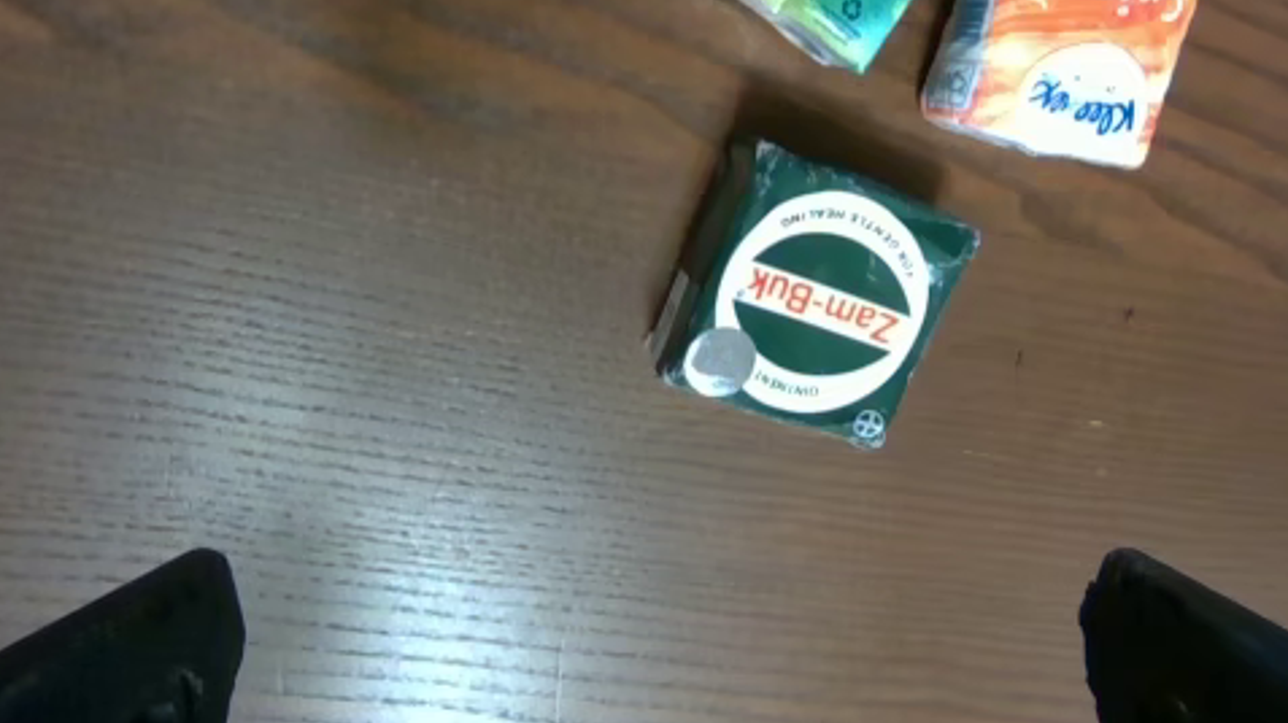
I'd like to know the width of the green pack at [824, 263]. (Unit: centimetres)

Roughly 6.4 centimetres.

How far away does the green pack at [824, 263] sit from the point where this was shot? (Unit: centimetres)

20.6 centimetres from the camera.

